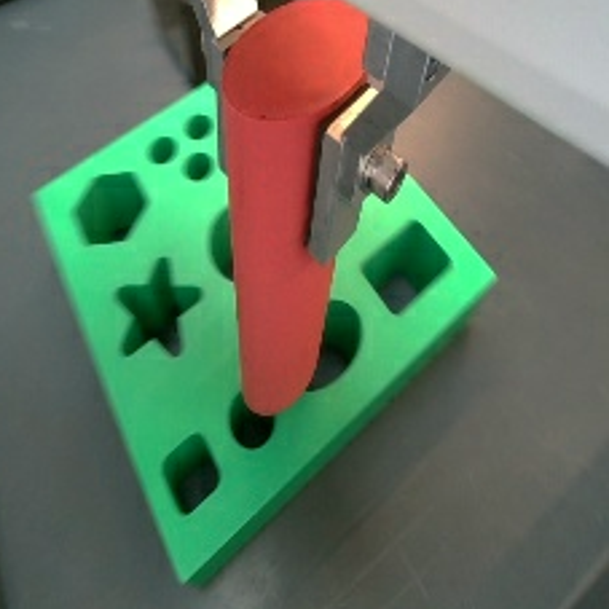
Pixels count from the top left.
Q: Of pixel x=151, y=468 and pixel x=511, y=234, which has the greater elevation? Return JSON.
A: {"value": "pixel x=151, y=468"}
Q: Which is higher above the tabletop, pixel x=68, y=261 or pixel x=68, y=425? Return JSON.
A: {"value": "pixel x=68, y=261"}
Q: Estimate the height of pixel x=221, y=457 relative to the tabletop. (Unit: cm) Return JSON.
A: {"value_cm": 4.9}
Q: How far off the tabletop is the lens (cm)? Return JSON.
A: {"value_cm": 27.8}
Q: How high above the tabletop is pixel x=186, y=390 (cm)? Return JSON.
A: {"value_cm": 4.9}
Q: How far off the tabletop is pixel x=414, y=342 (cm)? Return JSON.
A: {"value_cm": 4.9}
